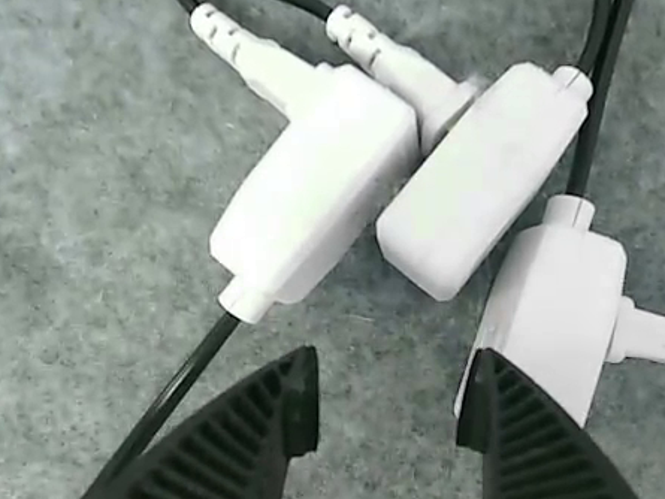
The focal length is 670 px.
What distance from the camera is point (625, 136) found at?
16.2 cm

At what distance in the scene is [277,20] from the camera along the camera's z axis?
16.8 cm

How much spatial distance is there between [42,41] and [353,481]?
134 millimetres

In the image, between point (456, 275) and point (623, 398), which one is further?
point (623, 398)

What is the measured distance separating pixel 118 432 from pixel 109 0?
0.11 m

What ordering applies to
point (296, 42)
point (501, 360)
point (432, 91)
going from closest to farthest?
point (501, 360) < point (432, 91) < point (296, 42)

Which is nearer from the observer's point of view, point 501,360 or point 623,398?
point 501,360

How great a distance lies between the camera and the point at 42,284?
0.572 feet

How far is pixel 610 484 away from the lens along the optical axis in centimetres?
9.1

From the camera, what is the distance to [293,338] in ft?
0.56

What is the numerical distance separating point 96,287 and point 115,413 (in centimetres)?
3.2

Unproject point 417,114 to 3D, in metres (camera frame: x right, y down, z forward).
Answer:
(0.019, -0.030, 0.147)

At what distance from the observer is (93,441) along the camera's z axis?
0.17 m

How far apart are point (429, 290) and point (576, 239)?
0.03 metres

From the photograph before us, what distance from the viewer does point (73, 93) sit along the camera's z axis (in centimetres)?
17.3

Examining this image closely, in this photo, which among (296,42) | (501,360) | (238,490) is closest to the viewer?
(238,490)

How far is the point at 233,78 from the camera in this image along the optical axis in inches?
6.67

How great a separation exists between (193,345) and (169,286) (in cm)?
1.6

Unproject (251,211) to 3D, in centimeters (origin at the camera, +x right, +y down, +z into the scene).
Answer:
(-1.7, -0.8, 14.2)

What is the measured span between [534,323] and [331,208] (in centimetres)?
4.9

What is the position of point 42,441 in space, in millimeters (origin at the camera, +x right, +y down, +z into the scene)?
(-73, 49, 175)

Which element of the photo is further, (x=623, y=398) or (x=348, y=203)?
(x=623, y=398)

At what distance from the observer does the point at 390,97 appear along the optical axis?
140 mm
